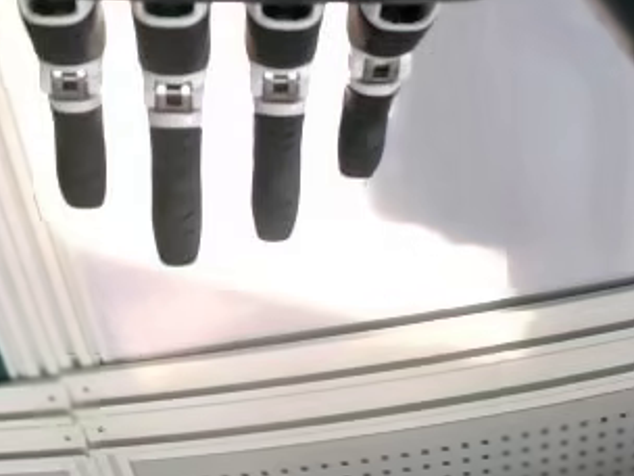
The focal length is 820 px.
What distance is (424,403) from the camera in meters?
0.837

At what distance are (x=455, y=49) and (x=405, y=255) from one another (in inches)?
8.01

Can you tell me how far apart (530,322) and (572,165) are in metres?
0.167

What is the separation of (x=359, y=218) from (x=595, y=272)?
250 mm

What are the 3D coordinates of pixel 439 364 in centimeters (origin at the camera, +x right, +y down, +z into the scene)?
(12.3, 12.8, 81.7)

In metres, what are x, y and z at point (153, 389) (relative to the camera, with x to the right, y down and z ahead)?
(-0.166, 0.157, 0.822)

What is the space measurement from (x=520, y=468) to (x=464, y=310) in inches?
8.75

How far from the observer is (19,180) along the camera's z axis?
2.353ft

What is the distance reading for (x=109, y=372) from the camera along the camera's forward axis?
81.2 centimetres

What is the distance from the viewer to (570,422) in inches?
33.90

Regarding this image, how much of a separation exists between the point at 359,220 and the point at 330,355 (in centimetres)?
14.9

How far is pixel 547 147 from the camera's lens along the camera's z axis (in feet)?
2.394

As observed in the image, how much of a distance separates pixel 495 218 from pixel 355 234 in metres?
0.133

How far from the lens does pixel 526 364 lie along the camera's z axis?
821 millimetres

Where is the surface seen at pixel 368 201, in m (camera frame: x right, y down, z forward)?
(0.047, -0.033, 0.744)

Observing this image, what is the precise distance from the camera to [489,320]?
80.5 cm

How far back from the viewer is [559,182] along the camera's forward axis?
0.748 m

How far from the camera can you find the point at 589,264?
79.1 centimetres
